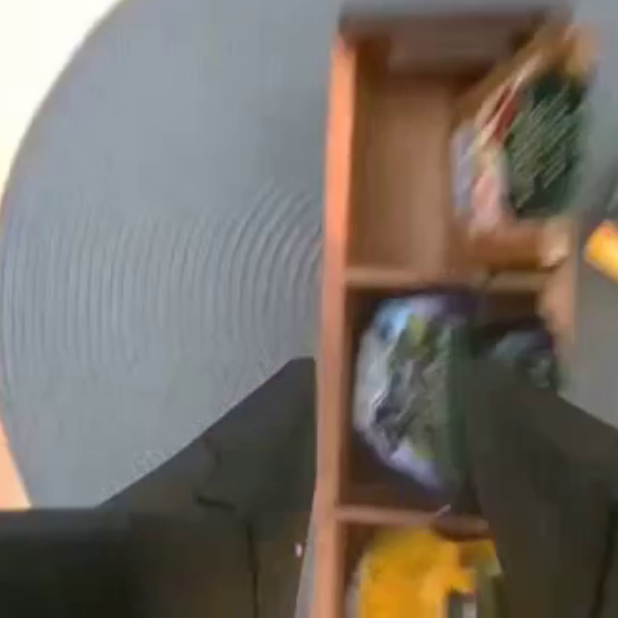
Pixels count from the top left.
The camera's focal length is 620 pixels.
1. With the wrist camera held in place, toward which side should the dark sachet be moved to centre it horizontally in the image?
left
2. If we want the gripper closer to the tray at (x=333, y=314), do we nudge it right or left?
left
